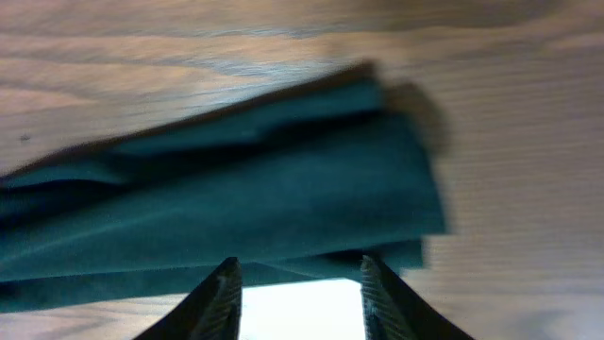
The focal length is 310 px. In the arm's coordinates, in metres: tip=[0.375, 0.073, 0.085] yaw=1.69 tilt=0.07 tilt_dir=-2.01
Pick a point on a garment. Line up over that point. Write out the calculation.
Garment: at (284, 182)
Going straight down, the gripper lands at: (308, 176)
Offset right in the picture ≈ -0.013 m
Offset up in the picture ≈ -0.005 m
Picture right, in the arm's axes = (cos(yaw), sin(yaw)) = (cos(1.69), sin(1.69)) = (-0.119, 0.993)
Picture up, in the arm's axes = (-sin(yaw), cos(yaw)) = (-0.993, -0.119)
Move = offset right * picture right + offset up * picture up = -0.013 * (-0.119, 0.993) + (-0.005) * (-0.993, -0.119) = (0.007, -0.012) m
Target = tip + move = (0.375, 0.073) + (0.007, -0.012) = (0.382, 0.061) m
Distance to move = sqrt(0.007^2 + (-0.012)^2) = 0.014 m
Already lined up (within 0.02 m)? 0.014 < 0.02, so yes
